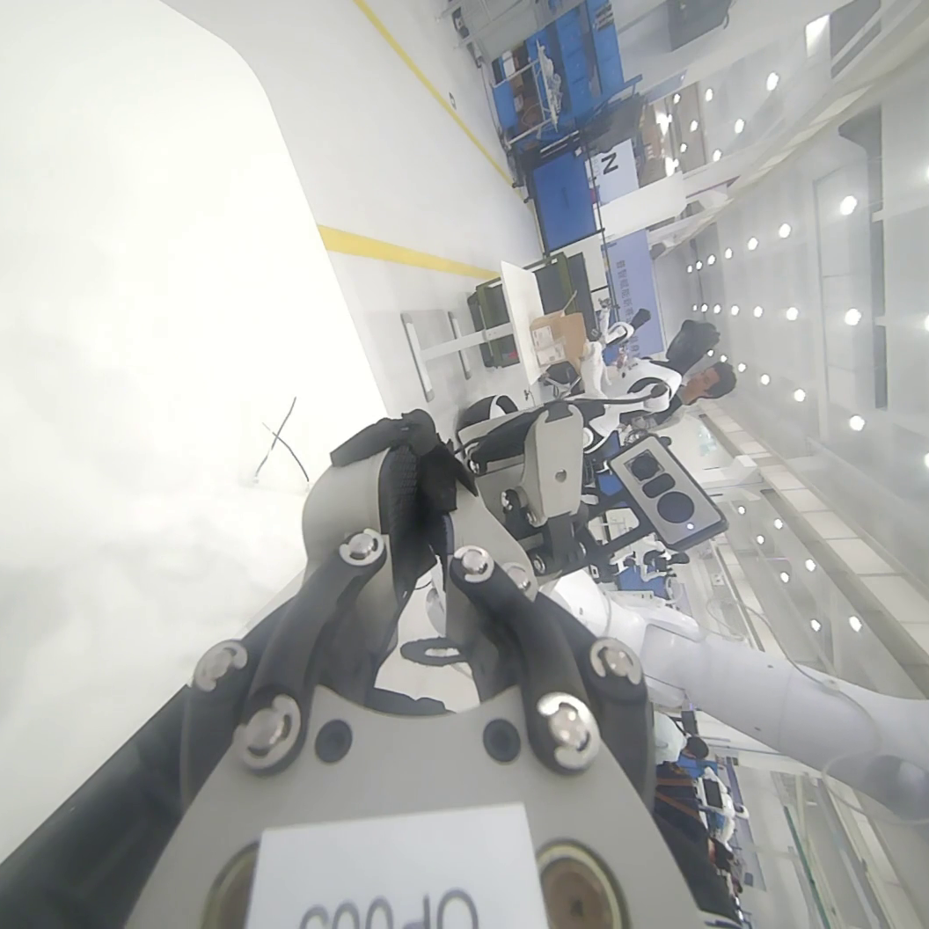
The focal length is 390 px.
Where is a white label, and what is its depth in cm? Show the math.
Pixel: (455, 869)
Edges: (257, 866), (536, 866)
Size in pixels = 536 - 257 = 279 px
Real size ~ 3.4 cm
Depth = focal length * real size / size in pixels = 390 * 3.4 / 279 = 4.8 cm
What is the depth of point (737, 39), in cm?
418.4
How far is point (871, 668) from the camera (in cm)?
441.9
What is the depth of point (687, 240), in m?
5.93
